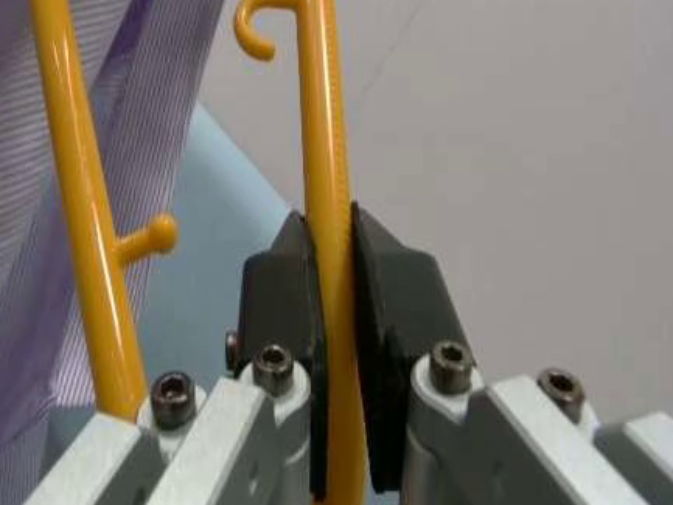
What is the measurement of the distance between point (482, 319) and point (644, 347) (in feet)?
0.56

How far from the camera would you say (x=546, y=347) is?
63.3 centimetres

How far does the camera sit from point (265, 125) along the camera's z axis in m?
0.74

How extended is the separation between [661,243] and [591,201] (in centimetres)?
7.8

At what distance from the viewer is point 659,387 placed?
59.9cm

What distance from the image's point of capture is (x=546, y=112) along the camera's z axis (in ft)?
2.15

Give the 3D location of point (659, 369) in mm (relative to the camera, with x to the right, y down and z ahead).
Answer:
(354, 96, 601)

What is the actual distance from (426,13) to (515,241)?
10.02 inches

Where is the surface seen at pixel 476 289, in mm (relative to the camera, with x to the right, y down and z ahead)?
(173, 34, 660)

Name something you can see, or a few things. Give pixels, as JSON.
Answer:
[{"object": "orange bar", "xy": [327, 187]}]

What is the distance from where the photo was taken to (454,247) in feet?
2.20

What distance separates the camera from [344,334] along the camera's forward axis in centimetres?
12.3

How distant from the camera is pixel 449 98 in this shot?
0.69 m

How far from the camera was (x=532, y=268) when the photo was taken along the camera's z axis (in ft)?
2.12

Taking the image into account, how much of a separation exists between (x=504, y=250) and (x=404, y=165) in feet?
0.49
